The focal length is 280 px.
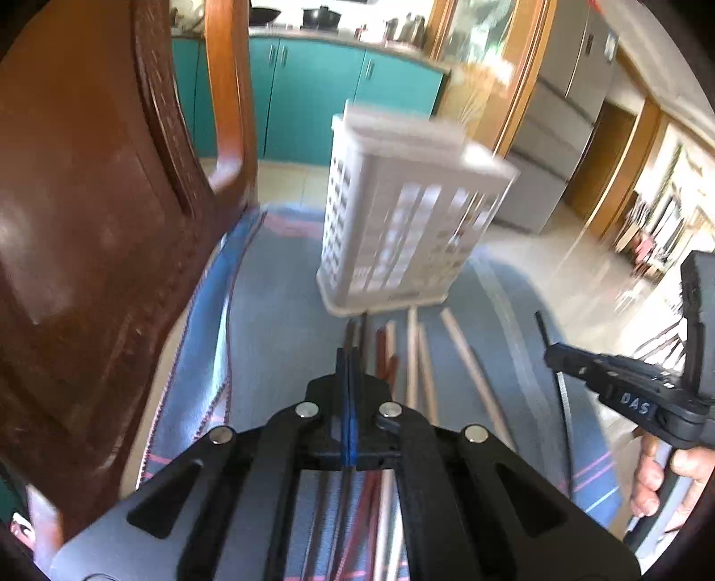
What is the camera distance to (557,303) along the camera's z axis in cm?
116.1

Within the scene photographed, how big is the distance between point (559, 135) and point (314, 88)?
4.593 feet

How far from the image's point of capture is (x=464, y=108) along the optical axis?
911 millimetres

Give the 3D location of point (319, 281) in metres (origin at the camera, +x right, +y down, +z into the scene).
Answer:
(-0.025, -0.007, 0.246)

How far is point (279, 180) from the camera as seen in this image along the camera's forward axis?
1.312 metres

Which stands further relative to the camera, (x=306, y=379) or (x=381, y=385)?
(x=306, y=379)

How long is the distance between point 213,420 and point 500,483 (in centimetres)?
16.2

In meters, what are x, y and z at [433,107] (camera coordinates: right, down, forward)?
(0.457, -0.962, 1.176)

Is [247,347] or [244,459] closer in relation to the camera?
[244,459]

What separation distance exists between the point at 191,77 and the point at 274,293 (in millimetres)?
1411

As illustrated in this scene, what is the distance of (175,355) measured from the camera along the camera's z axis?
16.6 cm

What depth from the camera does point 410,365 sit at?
0.693ft

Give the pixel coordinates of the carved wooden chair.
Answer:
(90, 250)

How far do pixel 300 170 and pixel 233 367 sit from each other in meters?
1.411

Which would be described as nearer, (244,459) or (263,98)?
(244,459)

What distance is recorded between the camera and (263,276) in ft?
0.794

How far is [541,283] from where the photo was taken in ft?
4.076

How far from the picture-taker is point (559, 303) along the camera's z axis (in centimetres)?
116.7
